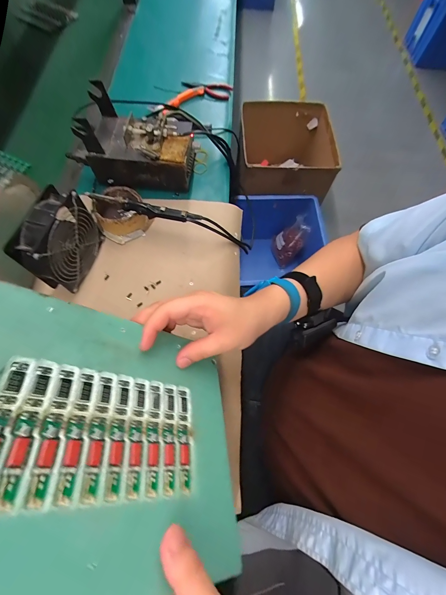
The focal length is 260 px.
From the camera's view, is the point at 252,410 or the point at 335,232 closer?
the point at 252,410

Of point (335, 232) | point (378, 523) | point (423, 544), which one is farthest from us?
point (335, 232)

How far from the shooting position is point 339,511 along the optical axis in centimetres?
26.0

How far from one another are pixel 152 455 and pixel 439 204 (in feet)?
1.28

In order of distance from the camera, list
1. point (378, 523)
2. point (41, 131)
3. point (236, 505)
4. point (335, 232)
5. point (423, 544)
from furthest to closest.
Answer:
point (335, 232) > point (41, 131) > point (236, 505) > point (378, 523) > point (423, 544)

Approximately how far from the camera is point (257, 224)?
1287 millimetres

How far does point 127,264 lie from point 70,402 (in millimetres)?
288

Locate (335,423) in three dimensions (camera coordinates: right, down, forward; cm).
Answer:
(12.0, 13.5, 28.1)

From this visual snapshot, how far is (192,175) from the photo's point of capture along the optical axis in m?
0.54

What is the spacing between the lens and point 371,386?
0.26m

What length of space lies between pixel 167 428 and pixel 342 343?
0.23 meters

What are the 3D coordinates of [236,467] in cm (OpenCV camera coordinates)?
(1.8, 23.5, 36.4)

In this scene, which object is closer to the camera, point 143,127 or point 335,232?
point 143,127

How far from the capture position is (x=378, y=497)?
0.739 feet

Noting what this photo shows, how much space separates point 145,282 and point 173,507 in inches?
12.40

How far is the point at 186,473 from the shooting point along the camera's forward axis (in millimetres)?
244

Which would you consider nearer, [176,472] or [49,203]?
[176,472]

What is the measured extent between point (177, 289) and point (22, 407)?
28.3cm

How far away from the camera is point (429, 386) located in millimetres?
206

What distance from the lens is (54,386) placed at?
0.690ft

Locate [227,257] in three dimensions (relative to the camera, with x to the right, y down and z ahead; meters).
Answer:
(0.009, -0.072, 0.482)

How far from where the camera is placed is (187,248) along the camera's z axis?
1.571 ft

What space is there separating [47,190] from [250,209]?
943mm
